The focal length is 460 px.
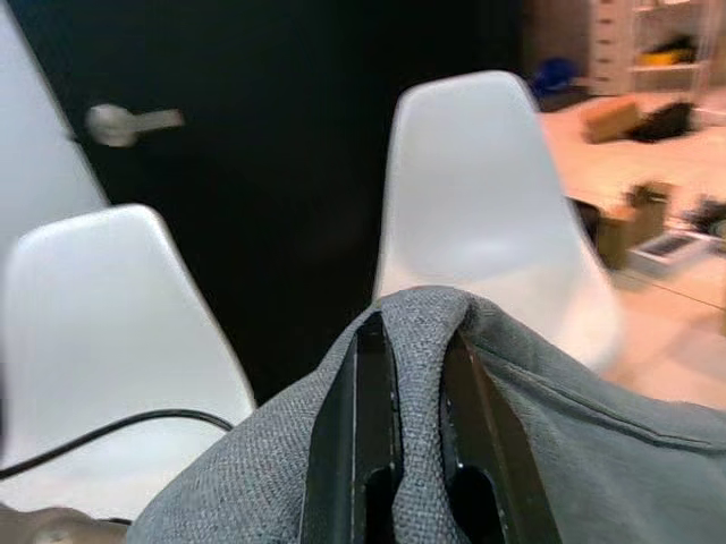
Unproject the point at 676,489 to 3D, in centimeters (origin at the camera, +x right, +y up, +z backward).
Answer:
(8.2, -5.8, -12.2)

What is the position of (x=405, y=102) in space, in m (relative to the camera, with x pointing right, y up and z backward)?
(0.085, 0.331, -0.939)

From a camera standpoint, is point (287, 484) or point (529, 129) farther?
point (529, 129)

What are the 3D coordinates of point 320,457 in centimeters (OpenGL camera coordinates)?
(-0.7, -3.0, -7.2)

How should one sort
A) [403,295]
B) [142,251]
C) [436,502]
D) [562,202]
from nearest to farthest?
[436,502] → [403,295] → [142,251] → [562,202]

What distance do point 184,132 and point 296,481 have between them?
840 mm

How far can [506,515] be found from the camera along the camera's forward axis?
63 millimetres

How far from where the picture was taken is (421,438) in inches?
2.86

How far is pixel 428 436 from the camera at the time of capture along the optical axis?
0.073 meters

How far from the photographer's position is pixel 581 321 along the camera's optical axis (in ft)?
2.558

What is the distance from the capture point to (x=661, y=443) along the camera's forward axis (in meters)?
0.128

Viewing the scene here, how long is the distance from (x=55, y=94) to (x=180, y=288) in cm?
38.1

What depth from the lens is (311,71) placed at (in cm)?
86.4

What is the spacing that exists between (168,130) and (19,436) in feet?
1.741

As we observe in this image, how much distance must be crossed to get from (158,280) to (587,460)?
0.665 metres

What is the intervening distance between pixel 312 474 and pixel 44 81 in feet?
2.880

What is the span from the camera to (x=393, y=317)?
0.096 m

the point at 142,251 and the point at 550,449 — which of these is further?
the point at 142,251

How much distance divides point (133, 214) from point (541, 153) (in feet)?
2.484

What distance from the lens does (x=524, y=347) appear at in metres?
0.125

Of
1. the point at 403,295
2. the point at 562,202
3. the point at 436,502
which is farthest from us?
the point at 562,202

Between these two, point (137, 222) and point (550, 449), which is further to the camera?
point (137, 222)

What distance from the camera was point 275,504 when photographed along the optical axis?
0.263 feet
